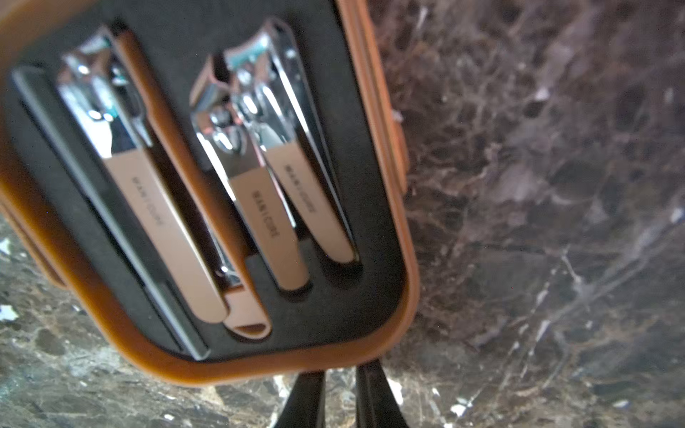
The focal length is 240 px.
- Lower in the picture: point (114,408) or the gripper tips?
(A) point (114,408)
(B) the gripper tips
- (A) point (114,408)
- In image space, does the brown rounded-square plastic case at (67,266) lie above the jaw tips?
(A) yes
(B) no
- (A) yes
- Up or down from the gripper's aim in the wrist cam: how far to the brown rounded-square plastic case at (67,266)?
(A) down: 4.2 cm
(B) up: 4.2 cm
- (B) up: 4.2 cm
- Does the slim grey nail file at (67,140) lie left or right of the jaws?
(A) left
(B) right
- (A) left
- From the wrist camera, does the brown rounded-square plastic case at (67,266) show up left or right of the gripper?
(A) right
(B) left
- (B) left
